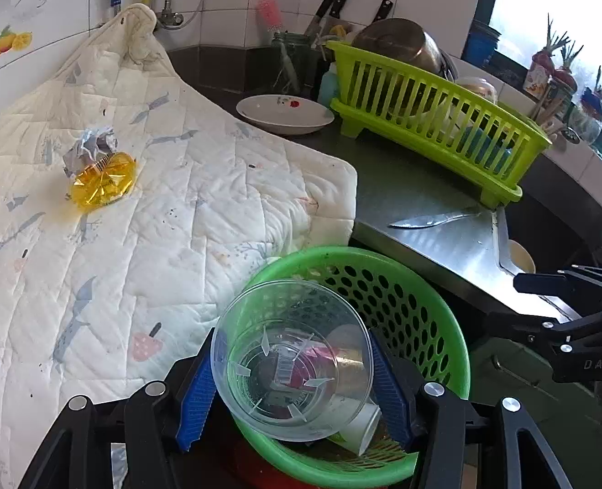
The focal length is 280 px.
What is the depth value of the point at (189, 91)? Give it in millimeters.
447 millimeters
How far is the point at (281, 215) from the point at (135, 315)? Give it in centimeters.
18.4 centimeters
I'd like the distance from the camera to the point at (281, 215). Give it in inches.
12.2 inches
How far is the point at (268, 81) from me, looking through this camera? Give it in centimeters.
65.0 centimeters
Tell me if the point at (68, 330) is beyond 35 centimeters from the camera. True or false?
false
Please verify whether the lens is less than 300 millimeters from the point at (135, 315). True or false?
true
